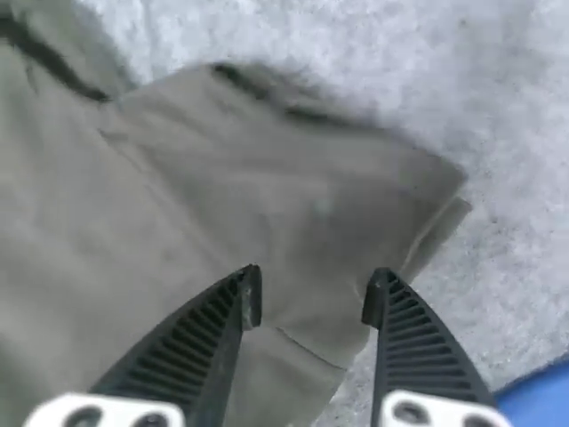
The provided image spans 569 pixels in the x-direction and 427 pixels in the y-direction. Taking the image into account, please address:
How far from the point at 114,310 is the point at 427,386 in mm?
122

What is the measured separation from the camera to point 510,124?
6.86 inches

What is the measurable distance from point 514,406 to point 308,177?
163mm

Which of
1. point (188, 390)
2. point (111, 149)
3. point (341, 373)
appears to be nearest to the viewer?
point (188, 390)

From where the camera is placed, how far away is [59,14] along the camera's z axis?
0.446 ft

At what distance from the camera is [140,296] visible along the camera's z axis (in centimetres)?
15.8

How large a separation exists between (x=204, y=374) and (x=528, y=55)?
0.573 feet

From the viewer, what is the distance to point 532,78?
0.170 metres

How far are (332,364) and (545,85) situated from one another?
0.507ft

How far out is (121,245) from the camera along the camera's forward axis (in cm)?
15.3

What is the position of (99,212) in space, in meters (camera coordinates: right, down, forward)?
(-0.066, 0.001, 0.149)

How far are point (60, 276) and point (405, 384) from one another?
5.11 inches

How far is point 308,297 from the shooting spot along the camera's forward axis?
0.178 metres

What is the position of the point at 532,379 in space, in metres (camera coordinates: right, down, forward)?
(0.132, 0.088, 0.211)

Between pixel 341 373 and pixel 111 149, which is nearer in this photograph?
pixel 111 149

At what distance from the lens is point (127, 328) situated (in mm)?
161

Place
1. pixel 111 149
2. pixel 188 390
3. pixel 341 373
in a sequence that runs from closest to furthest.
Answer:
pixel 188 390
pixel 111 149
pixel 341 373

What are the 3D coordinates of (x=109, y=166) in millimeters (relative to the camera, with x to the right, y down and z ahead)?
(-63, -16, 149)

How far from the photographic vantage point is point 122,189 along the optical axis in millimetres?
150

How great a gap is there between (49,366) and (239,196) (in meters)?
0.100

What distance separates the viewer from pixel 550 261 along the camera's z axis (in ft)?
0.643

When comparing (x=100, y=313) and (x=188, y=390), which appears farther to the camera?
(x=100, y=313)
